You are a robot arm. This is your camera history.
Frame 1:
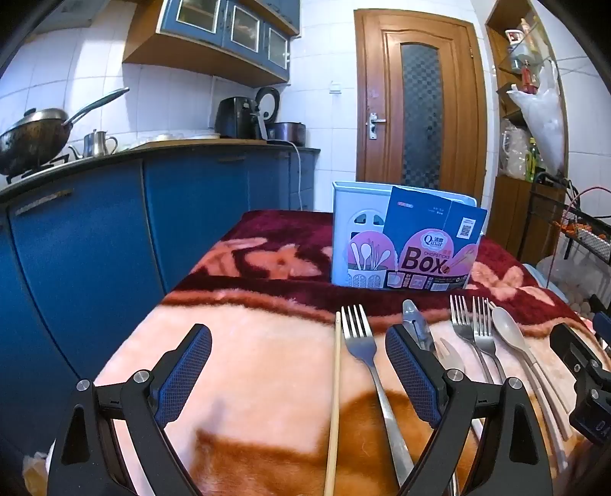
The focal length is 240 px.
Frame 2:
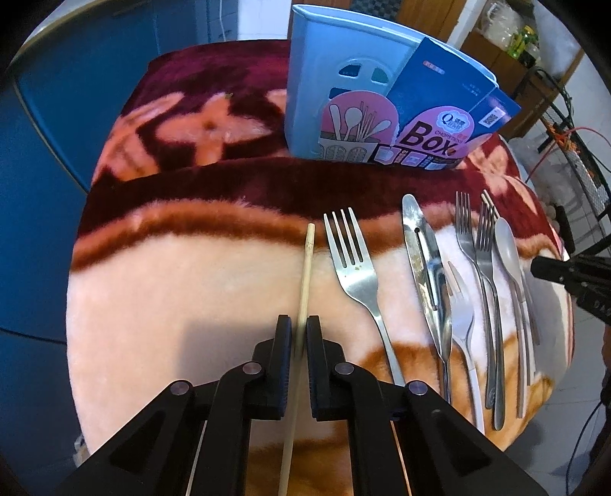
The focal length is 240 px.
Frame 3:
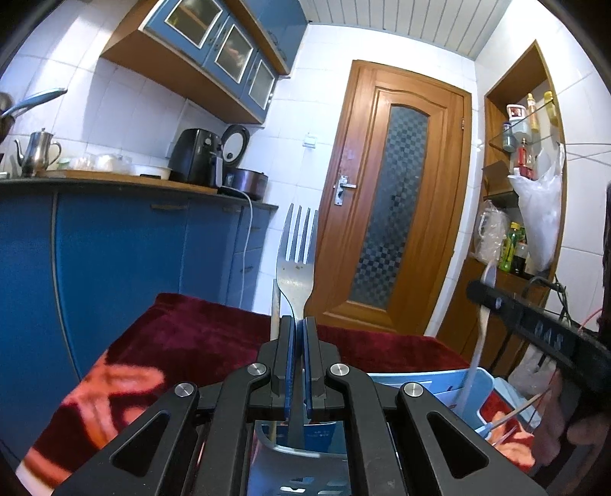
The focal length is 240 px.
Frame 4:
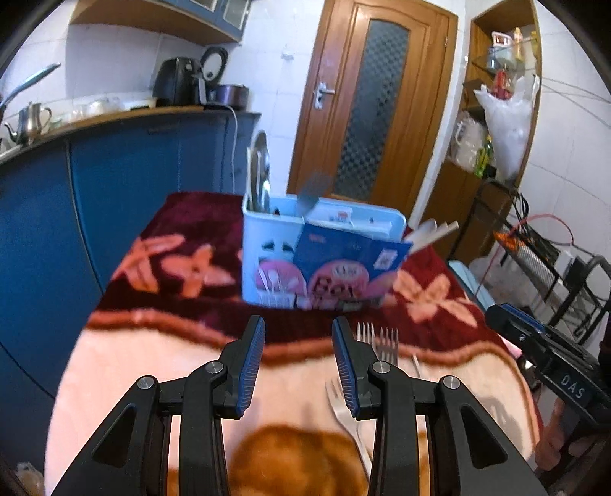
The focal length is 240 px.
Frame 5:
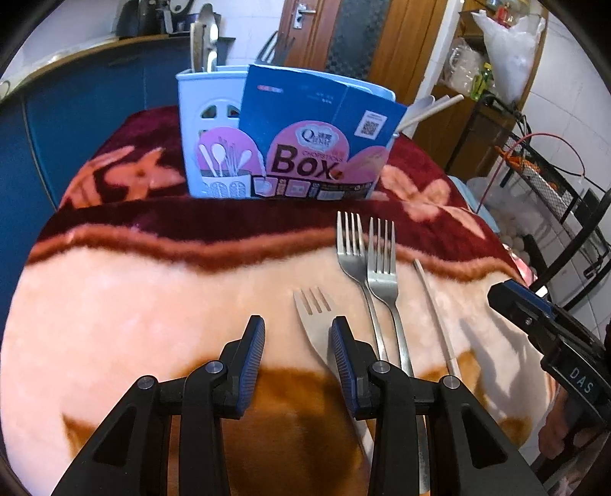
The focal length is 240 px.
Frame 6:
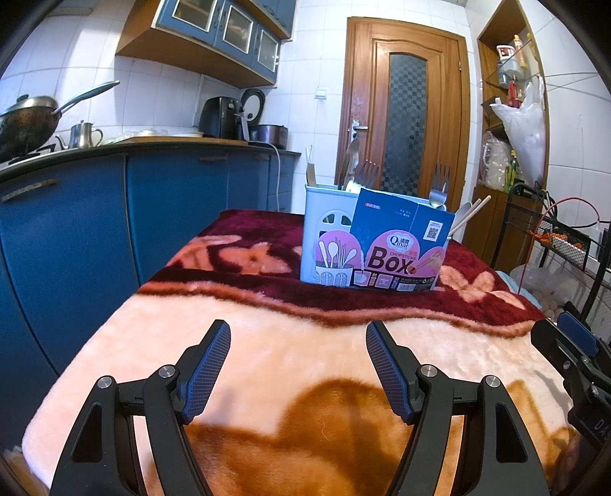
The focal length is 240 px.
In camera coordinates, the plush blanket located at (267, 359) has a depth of 16.3 cm.
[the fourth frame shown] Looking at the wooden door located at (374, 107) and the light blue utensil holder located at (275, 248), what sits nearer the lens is the light blue utensil holder.
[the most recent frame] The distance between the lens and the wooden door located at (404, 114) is 117.6 cm.
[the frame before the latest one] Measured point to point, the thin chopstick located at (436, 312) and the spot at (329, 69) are 141.7 cm apart.
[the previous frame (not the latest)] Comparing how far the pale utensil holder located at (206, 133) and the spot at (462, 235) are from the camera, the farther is the spot at (462, 235).
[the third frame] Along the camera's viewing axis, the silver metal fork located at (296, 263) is 14.0 cm out.
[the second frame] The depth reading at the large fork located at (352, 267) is 13.7 cm.
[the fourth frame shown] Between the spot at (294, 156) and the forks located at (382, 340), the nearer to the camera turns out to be the forks located at (382, 340).
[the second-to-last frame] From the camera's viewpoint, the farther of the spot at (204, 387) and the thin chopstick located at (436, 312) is the thin chopstick located at (436, 312).
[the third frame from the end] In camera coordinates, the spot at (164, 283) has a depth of 27.8 cm.
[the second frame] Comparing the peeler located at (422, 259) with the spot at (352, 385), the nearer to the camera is the spot at (352, 385).
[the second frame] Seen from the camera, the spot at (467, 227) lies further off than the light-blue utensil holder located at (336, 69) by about 6.1 cm.
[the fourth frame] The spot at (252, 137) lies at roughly 137.7 cm from the camera.
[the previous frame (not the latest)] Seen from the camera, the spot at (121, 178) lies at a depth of 19.8 cm.
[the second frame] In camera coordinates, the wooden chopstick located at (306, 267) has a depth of 13.5 cm.
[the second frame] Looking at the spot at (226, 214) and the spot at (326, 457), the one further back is the spot at (226, 214).
